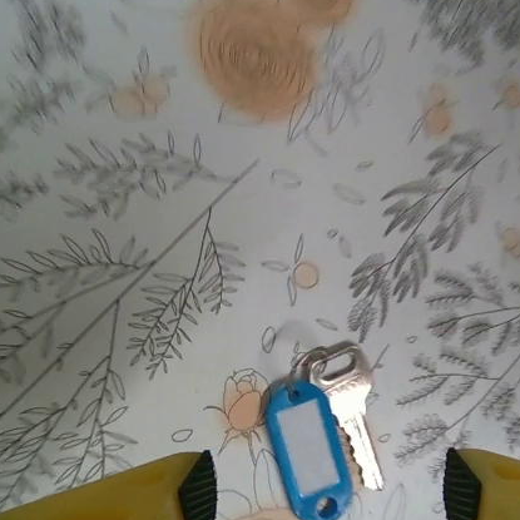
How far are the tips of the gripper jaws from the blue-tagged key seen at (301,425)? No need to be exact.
Around 7 cm, I'd say.
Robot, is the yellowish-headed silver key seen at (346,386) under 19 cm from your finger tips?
Yep
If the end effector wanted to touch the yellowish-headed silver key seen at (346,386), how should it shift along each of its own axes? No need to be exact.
Shift 1 cm right, 3 cm down and 7 cm forward.
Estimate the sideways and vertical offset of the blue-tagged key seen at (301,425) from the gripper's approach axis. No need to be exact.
In the gripper's frame, pointing the fingers straight at the blue-tagged key seen at (301,425) calls for a shift of 1 cm left and 4 cm down.
